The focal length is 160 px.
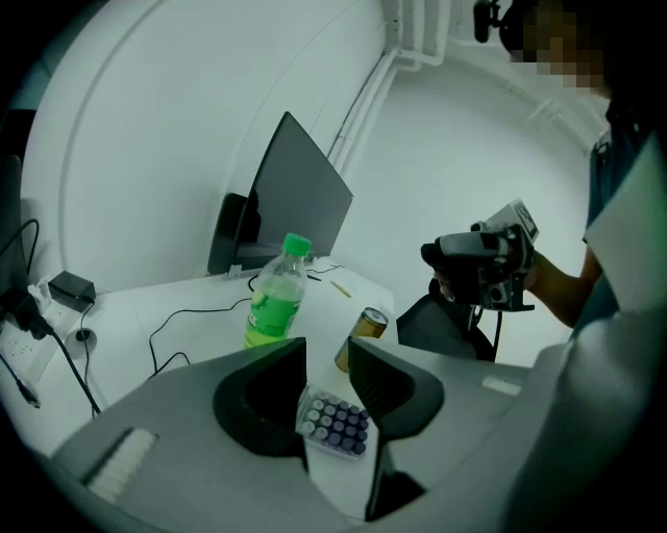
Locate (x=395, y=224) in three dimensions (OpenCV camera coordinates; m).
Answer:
(0.474, -0.304, 1.107)

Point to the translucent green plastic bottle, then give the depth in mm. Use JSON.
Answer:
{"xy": [274, 296], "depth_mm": 161}

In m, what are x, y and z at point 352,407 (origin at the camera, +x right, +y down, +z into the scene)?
(0.034, 0.231, 0.201)

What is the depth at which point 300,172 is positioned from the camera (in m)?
0.387

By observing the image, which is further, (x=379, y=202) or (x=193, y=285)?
(x=379, y=202)

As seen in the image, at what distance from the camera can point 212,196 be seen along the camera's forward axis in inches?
15.02

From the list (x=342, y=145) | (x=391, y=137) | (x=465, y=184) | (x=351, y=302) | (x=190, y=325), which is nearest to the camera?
(x=190, y=325)

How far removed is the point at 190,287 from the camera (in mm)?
323

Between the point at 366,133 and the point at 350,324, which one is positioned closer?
the point at 350,324

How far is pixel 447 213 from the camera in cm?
98.7

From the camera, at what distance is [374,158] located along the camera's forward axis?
1068 mm

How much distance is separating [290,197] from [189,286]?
1.188ft

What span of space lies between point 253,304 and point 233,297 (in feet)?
0.906

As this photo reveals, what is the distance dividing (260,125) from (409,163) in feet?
3.523

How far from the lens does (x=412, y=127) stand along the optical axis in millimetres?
946

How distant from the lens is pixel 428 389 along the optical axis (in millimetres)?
38

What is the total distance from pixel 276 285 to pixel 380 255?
110.2cm

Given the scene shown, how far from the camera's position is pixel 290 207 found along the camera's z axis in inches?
16.68
